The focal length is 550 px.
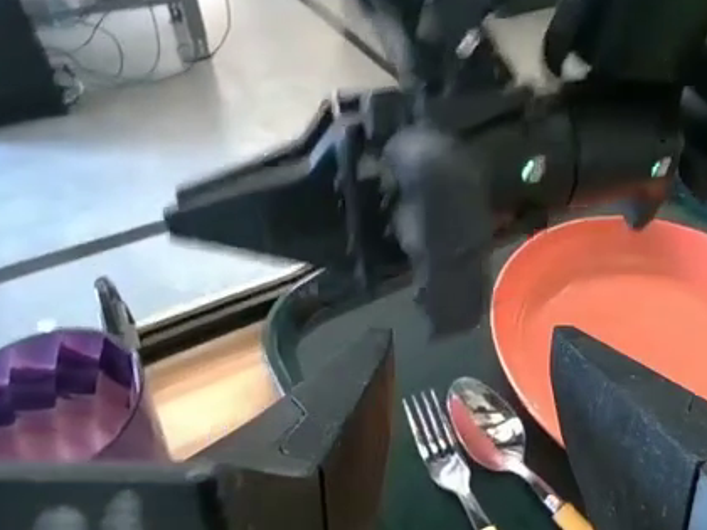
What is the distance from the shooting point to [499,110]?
18.9cm

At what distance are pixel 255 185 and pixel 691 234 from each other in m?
0.382

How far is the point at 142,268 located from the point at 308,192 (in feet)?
5.525

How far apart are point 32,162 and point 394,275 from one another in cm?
246.1

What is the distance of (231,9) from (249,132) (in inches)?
62.88

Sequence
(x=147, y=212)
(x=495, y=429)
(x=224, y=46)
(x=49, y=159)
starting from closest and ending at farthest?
1. (x=495, y=429)
2. (x=147, y=212)
3. (x=49, y=159)
4. (x=224, y=46)

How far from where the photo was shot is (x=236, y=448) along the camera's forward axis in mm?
63

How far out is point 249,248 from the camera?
0.206 m

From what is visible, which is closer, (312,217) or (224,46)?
(312,217)

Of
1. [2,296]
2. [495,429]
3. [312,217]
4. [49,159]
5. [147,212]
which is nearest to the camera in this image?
[312,217]

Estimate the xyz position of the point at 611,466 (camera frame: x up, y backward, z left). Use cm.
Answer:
(-3.0, -7.6, -3.8)

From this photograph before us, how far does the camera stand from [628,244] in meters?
0.434

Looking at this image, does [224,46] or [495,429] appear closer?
[495,429]

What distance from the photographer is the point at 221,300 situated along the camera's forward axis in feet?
1.436

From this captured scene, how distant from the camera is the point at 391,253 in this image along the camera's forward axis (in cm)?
19.1

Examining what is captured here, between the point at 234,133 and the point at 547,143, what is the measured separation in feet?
7.819

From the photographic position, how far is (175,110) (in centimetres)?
259.5

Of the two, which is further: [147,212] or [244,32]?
[244,32]

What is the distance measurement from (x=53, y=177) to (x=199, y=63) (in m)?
1.145

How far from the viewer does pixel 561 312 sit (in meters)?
0.413

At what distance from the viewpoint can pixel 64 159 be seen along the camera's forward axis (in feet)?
7.537

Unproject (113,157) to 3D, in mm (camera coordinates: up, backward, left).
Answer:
(426, -2289, 932)

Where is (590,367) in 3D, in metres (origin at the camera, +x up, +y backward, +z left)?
(-0.016, -0.082, -0.037)
